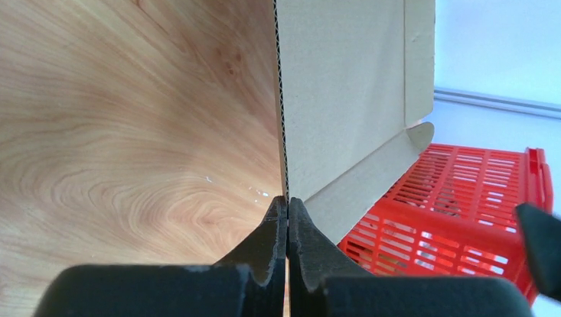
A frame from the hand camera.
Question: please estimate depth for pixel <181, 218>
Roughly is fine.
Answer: Pixel <181, 218> sits about 22 cm away.

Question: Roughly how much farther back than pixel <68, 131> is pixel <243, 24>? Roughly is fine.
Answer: About 7 cm.

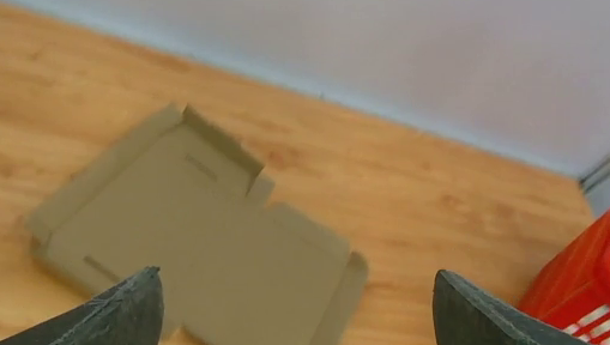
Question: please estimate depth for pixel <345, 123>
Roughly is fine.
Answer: Pixel <345, 123> sits about 86 cm away.

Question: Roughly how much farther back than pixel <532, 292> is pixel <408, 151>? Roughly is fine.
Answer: About 15 cm.

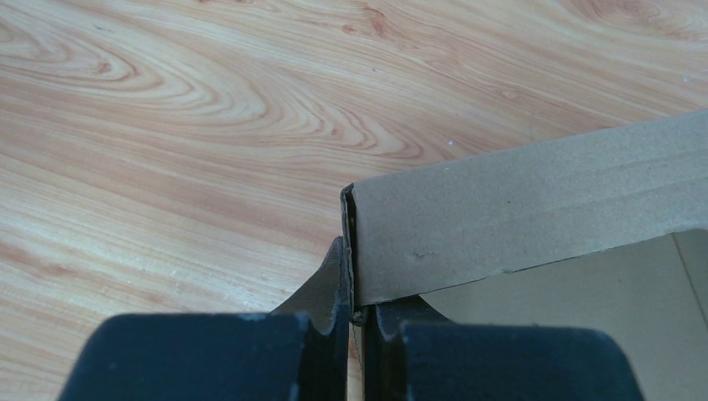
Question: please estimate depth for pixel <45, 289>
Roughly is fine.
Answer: Pixel <45, 289> sits about 20 cm away.

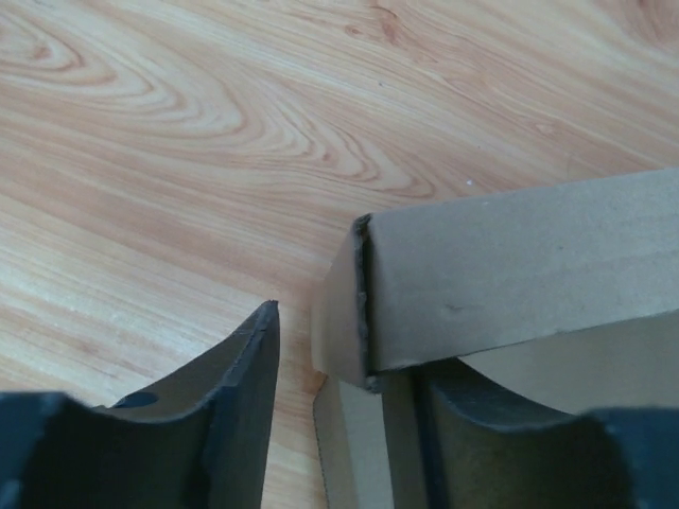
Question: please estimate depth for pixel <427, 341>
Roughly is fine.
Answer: Pixel <427, 341> sits about 8 cm away.

